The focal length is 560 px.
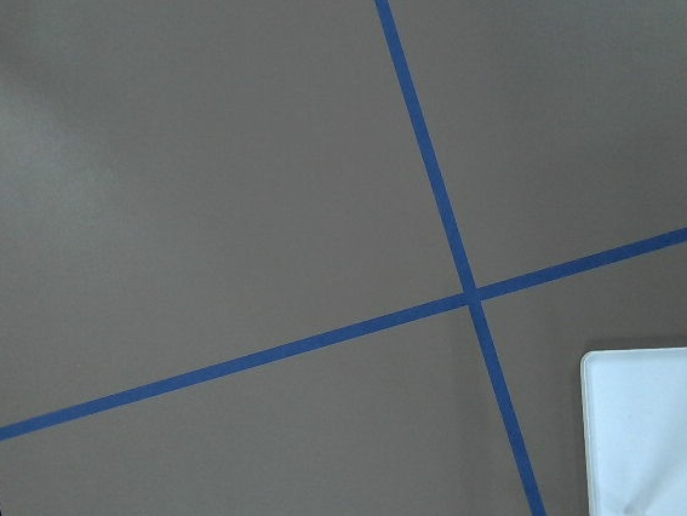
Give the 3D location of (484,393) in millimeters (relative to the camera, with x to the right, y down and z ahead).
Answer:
(105, 101, 417)

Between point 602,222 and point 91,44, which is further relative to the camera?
point 91,44

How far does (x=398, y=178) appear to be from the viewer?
1.430 feet

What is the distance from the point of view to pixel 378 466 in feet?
1.37

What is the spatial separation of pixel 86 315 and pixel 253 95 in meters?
0.22

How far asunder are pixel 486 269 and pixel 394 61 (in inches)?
6.99

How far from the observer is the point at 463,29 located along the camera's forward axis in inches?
17.40

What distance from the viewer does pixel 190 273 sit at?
0.44 metres

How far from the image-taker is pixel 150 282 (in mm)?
444

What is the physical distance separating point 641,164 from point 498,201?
110 mm

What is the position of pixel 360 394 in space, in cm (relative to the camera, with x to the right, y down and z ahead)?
(1.3, 10.3, 42.4)

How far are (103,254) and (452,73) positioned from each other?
0.31m

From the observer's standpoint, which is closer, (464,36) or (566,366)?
(566,366)

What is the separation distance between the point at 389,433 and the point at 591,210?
0.23 meters

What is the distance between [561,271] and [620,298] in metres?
0.05

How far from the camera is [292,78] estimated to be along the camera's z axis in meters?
0.45

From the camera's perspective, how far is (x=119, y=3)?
0.47m

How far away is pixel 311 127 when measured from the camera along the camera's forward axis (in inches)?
17.51

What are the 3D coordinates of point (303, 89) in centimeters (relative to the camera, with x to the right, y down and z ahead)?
(-3.1, -13.3, 44.8)

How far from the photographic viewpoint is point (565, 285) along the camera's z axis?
41.9 centimetres
